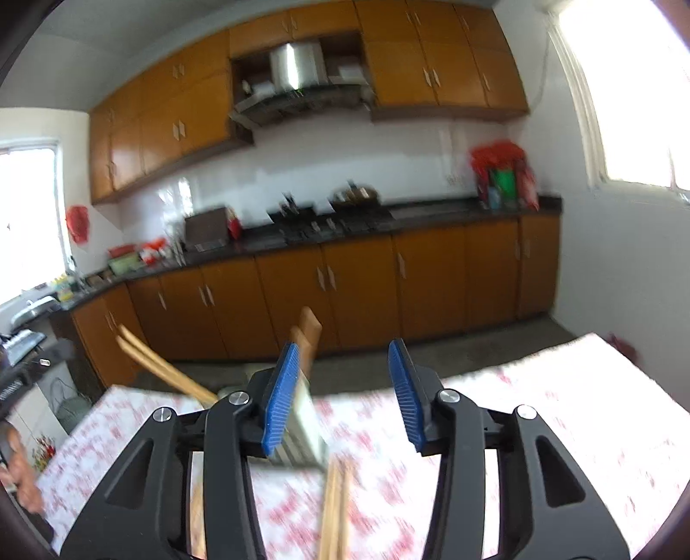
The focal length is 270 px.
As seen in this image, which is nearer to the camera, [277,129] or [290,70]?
[290,70]

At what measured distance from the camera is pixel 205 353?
5.401 feet

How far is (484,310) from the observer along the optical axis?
150.0 cm

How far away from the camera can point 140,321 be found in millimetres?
1600

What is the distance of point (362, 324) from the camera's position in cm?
153.8

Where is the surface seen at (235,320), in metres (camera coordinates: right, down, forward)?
(-0.677, 0.254, 1.548)

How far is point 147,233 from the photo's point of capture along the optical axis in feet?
6.48

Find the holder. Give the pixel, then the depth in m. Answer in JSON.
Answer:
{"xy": [304, 435], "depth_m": 0.277}

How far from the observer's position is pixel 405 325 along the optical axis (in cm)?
153.8

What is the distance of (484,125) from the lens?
1.65m

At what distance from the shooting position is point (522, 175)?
4.730 feet

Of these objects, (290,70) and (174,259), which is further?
(174,259)

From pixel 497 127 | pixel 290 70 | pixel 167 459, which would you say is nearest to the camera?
pixel 167 459

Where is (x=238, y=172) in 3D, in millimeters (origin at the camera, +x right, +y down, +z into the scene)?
(-821, -830, 1825)

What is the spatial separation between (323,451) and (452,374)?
3.847 ft

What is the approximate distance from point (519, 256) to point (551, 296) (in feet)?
1.54

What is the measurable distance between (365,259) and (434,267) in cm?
38.8

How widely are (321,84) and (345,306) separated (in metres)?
1.30
